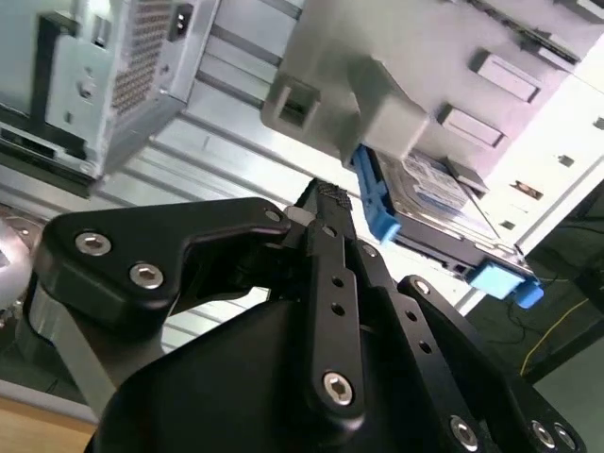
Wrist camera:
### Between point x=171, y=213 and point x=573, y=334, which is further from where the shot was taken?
point x=573, y=334

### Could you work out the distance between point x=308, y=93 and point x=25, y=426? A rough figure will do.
~1530 millimeters

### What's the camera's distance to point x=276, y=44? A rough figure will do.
~309 millimeters

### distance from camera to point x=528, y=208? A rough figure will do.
~380 millimeters

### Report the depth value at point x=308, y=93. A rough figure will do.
~309 millimeters

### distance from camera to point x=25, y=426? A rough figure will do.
~1241 millimeters

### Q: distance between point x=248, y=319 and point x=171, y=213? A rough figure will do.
~33 millimeters

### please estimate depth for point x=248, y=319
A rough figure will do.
~79 millimeters

